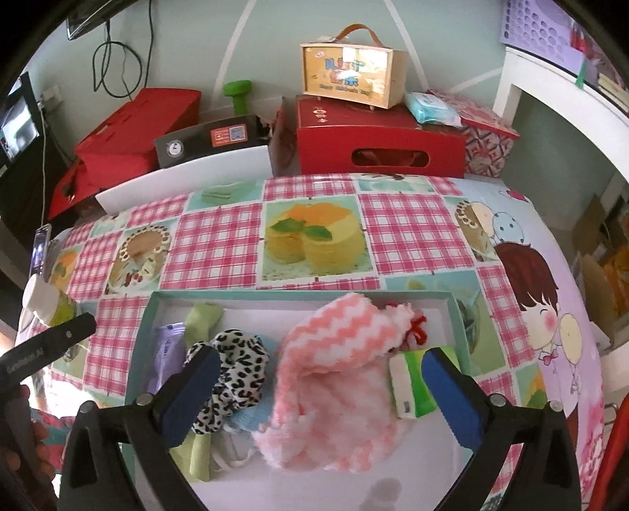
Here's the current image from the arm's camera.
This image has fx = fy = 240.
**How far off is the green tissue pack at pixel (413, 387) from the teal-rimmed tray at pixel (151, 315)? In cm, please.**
about 23.8 cm

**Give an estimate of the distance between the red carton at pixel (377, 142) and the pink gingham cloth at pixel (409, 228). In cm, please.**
about 19.7 cm

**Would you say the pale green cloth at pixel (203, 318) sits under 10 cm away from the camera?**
no

